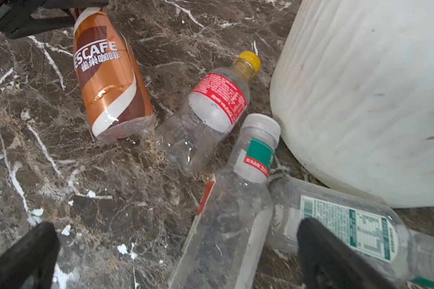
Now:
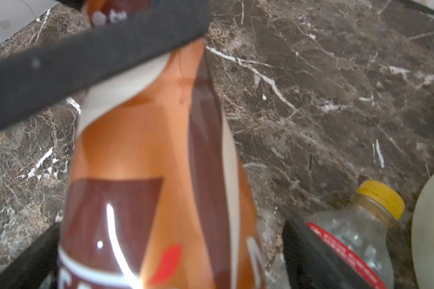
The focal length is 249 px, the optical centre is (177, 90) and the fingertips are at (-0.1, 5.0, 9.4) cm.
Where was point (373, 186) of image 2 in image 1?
[246, 53]
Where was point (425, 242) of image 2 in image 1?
[275, 86]
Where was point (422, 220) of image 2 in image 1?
[274, 78]
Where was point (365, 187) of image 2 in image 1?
[241, 54]
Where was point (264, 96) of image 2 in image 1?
[182, 20]
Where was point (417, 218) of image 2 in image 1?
[273, 79]
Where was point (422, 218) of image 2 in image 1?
[274, 77]
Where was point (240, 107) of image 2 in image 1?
[166, 29]
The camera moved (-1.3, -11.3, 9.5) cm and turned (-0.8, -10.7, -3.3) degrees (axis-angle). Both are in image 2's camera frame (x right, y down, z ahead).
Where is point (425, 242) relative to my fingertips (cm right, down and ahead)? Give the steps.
In image 1: (275, 86)
Lens distortion: small
With the camera's turn undone = (275, 86) rotated by (0.8, 10.7, 3.3) degrees = (334, 90)
Disparity in y = 90 - 242 = -152 px
Pixels from centre = 90 - 90 = 0 px
Depth = (focal length · move down - pixels from centre · move ahead) / disparity = (249 · (-11.3) - 0 · 9.5) / (-152) = (-2813.7 - 0) / (-152) = -2813.7 / (-152) = 18.5 cm
Right of the camera ≈ 18.5 cm
Down from the camera ≈ 10.6 cm
From the fingertips = (right, down, depth) - fingertips = (18.5, 10.6, 18.5) - (-0.1, 5.0, 9.4) = (18.6, 5.6, 9.1) cm
Would closing now pinch that exact spot? no
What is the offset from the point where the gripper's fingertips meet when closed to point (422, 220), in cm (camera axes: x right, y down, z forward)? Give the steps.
In image 1: (274, 78)
Lens distortion: small
With the camera's turn undone = (274, 78) rotated by (0.8, 10.7, 3.3) degrees = (333, 81)
Disparity in y = 81 - 220 = -139 px
Pixels from centre = 81 - 90 = -9 px
Depth = (focal length · move down - pixels from centre · move ahead) / disparity = (249 · (-11.3) - (-9) · 9.5) / (-139) = (-2813.7 - (-85.5)) / (-139) = -2728.2 / (-139) = 19.6 cm
Right of the camera ≈ 19.3 cm
Down from the camera ≈ 9.6 cm
From the fingertips = (right, down, depth) - fingertips = (19.3, 9.6, 19.6) - (-0.1, 5.0, 9.4) = (19.4, 4.6, 10.2) cm
Would closing now pinch that exact spot? no
